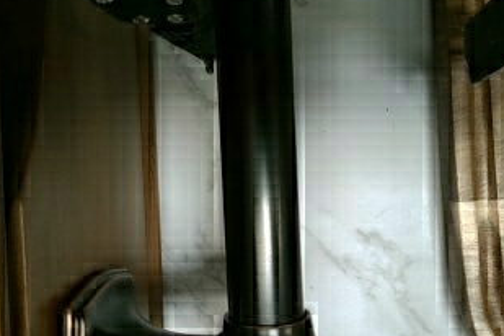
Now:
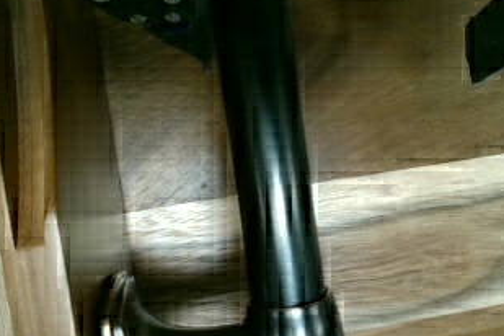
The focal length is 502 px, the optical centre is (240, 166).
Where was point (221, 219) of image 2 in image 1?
out of view
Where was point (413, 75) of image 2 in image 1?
out of view
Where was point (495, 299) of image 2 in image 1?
out of view
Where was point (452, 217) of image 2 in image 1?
out of view
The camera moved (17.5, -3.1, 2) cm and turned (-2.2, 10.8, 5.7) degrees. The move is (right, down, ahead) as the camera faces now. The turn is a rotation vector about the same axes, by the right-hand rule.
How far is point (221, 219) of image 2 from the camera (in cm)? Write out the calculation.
Same point in image 1: out of view, so can't triangulate
Estimated depth: about 20.3 cm
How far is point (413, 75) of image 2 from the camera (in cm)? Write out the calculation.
Same point in image 1: out of view, so can't triangulate
Estimated depth: about 20.8 cm
